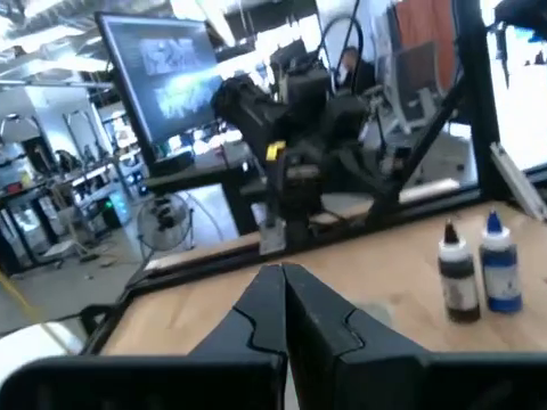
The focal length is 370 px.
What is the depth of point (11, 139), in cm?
469.1
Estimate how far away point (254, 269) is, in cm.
72.1
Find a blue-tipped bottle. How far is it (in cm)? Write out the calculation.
Pixel: (499, 265)
Opposite edges: (493, 210), (505, 313)
Apparent size = sqrt((505 - 493)**2 + (313 - 210)**2) = 104 px
True size ~ 11.8 cm
Depth = focal length * true size / apparent size = 370 * 11.8 / 104 = 42.0 cm
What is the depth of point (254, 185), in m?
1.102
